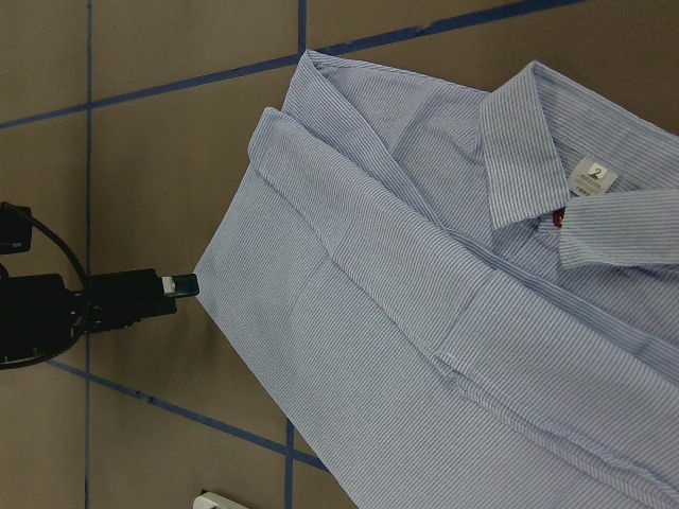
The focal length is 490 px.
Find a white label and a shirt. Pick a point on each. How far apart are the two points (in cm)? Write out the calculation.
White label: at (590, 179), depth ≈ 33.3 cm
Shirt: at (468, 352), depth ≈ 37.3 cm
Difference across the image ≈ 14.5 cm
Depth difference = 37.3 - 33.3 = 4.0 cm
Total distance = √(difference across the image² + depth difference²) = √(14.5² + 4.0²) = 15.0 cm
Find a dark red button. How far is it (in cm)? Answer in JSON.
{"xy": [557, 217], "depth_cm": 34.4}
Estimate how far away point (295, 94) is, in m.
0.47
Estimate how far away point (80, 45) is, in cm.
71.2
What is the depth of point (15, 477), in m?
0.87
